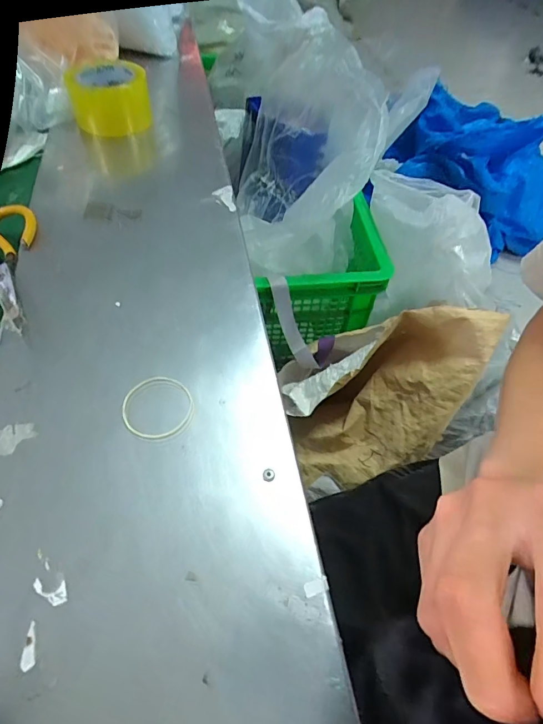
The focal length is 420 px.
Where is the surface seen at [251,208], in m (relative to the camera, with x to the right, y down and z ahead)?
(-0.042, -0.318, 0.874)

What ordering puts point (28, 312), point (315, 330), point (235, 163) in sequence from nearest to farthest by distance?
point (28, 312) → point (315, 330) → point (235, 163)

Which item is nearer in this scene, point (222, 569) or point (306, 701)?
point (306, 701)

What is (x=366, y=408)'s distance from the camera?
0.694 meters

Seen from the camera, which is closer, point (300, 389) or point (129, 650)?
point (129, 650)

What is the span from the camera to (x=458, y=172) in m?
1.063

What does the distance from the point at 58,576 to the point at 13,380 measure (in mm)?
164

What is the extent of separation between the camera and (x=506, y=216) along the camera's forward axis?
1427mm

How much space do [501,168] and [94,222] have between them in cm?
109.2

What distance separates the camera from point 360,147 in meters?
0.673

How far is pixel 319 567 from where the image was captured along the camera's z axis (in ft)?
0.923

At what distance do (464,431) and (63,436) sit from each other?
0.780 meters

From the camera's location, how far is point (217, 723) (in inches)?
9.12

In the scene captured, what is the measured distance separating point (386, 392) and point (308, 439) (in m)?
0.156

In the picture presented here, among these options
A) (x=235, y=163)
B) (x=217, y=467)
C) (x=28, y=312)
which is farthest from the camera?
(x=235, y=163)

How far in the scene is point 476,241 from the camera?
0.678 m

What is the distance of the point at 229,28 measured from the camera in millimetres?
1475

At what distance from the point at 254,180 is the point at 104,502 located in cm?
73.3

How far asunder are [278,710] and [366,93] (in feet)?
2.595

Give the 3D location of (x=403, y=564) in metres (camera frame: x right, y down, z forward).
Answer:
(0.122, 0.186, 0.389)

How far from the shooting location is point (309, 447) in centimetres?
73.4

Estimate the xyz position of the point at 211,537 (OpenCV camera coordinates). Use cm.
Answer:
(-4.1, 12.0, 28.9)

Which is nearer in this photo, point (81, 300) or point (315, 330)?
point (81, 300)
